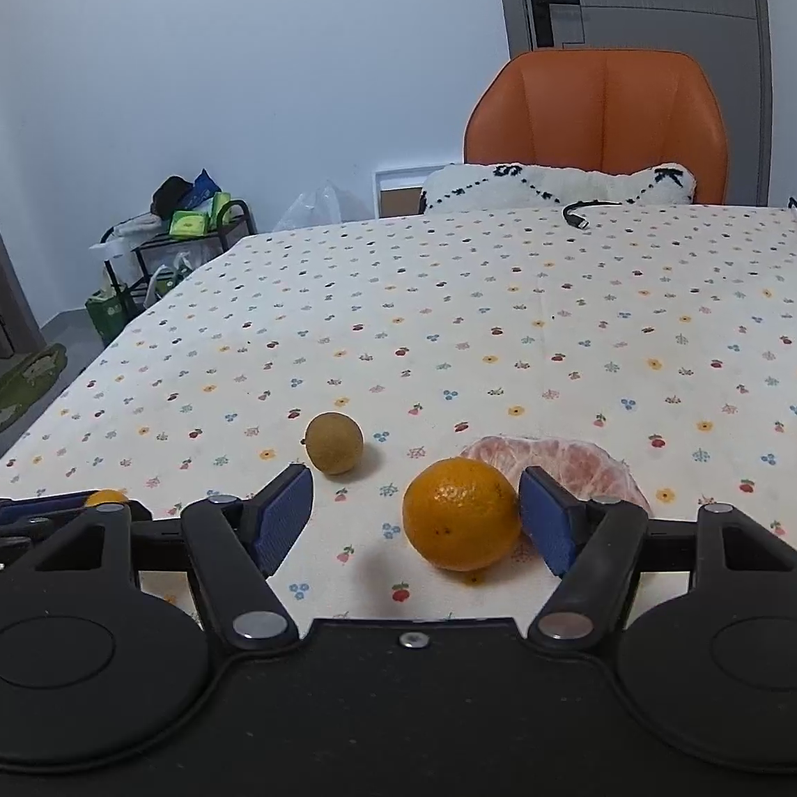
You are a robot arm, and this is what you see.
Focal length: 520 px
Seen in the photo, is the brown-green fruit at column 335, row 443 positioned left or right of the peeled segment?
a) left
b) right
a
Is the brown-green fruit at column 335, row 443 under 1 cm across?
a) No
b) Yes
a
